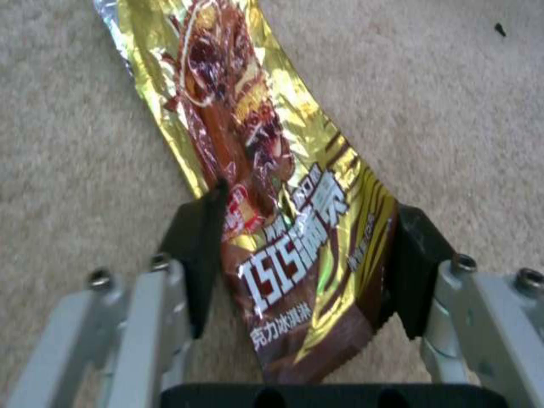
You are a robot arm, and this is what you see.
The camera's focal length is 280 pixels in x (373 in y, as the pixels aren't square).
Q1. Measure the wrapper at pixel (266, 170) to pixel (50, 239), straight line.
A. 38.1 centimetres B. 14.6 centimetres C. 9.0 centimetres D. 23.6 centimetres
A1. C

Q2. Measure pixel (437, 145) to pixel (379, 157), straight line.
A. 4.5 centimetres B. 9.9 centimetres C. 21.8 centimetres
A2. A

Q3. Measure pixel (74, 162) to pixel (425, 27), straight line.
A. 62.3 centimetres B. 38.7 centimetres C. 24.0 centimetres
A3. C

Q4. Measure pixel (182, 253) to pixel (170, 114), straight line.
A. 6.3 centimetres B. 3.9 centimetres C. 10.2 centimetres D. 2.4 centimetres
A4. A

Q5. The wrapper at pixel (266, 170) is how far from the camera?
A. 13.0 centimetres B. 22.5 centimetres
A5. A

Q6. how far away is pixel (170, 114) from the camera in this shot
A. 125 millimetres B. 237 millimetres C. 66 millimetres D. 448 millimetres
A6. A

